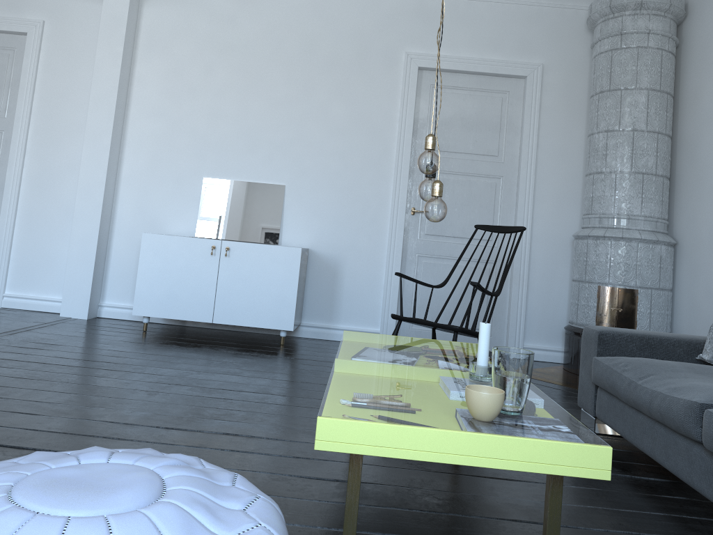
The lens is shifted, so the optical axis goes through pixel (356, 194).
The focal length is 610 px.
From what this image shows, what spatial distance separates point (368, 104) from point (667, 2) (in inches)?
94.3

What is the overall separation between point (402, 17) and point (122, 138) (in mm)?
2607

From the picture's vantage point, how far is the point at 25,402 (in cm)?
252

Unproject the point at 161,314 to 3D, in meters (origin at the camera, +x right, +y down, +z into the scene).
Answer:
(-1.44, 0.89, 4.53)

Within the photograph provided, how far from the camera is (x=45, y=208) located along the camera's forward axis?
5.19 meters

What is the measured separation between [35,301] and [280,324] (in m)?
2.20

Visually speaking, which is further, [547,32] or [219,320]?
[547,32]

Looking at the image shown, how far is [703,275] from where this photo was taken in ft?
13.6

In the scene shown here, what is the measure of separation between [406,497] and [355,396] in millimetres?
5644

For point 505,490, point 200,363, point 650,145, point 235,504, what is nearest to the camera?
point 235,504

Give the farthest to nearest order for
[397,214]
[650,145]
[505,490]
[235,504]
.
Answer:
[397,214]
[650,145]
[505,490]
[235,504]

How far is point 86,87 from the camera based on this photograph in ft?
17.3

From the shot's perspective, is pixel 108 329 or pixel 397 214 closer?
pixel 108 329

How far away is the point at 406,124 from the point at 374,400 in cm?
388

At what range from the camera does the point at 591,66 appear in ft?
17.1

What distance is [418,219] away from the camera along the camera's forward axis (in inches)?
204

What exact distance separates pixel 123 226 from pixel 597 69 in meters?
4.06

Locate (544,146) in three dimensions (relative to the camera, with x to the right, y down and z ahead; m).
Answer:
(1.58, -0.40, 5.16)

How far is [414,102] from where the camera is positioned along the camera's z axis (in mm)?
5185

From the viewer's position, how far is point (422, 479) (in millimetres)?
2073

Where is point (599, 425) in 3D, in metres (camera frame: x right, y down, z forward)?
(1.19, 1.14, 3.02)

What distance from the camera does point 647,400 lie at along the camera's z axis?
7.49ft

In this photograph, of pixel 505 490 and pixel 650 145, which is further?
pixel 650 145
